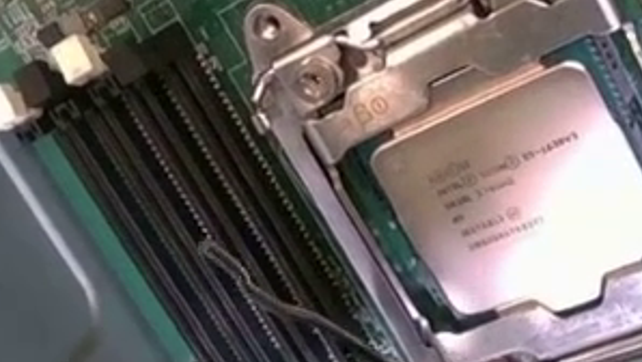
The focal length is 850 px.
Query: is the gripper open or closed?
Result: can't tell, it isn't clearly visible
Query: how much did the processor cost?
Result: can't tell from the photo
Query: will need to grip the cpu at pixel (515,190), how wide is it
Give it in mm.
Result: 43 millimetres
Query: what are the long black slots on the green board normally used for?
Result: they're normally used for plugging in memory sticks.
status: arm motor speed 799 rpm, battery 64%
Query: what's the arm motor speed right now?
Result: the arm motor speed is 799 rpm.
